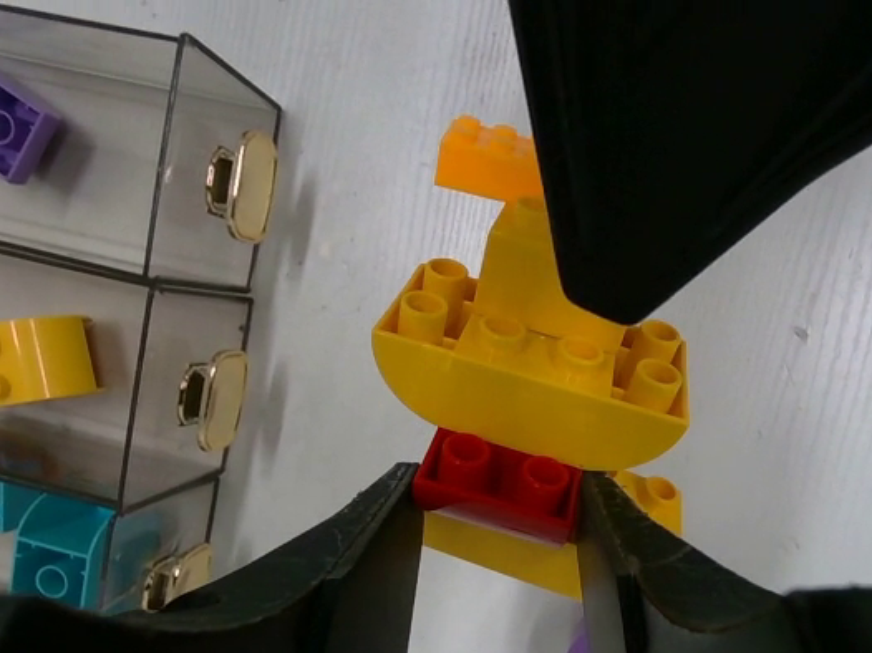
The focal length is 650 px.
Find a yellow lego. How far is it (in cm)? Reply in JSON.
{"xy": [37, 355], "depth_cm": 24.3}
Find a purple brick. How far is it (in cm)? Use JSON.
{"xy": [22, 123], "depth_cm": 25.4}
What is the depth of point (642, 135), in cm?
6.6
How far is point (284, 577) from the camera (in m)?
0.08
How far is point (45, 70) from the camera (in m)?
0.27
